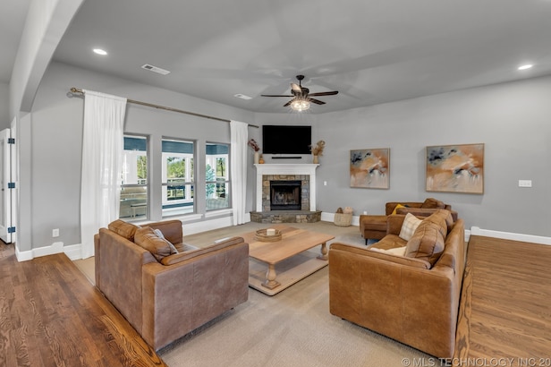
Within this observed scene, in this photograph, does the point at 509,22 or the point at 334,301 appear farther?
the point at 509,22

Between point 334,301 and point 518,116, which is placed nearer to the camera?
point 334,301

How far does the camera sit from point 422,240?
2125 millimetres

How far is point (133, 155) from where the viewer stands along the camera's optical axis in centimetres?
534

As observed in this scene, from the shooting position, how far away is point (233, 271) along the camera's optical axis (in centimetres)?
246

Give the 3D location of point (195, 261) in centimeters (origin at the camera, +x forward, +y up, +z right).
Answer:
(215, -65, -67)

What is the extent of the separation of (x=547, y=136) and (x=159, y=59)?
669 centimetres

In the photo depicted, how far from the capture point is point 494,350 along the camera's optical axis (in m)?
1.98

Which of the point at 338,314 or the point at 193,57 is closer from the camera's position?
the point at 338,314

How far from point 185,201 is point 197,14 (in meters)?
4.72

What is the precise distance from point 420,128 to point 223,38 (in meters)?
4.70

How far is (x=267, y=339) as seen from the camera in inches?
85.6

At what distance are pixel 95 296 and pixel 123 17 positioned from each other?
3076 mm

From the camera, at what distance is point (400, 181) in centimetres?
604

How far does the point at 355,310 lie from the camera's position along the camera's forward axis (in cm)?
222

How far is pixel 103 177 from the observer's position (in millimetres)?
4430

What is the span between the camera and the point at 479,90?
198 inches

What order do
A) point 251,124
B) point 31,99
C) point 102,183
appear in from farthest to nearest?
point 251,124, point 102,183, point 31,99

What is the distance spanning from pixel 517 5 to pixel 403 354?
351 centimetres

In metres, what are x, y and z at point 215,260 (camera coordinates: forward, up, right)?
(2.29, -0.68, -0.54)

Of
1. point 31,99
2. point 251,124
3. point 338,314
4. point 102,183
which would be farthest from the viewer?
point 251,124

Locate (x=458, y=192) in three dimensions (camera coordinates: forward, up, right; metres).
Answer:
(5.29, -0.20, 3.81)

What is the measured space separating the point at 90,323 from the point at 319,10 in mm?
3731
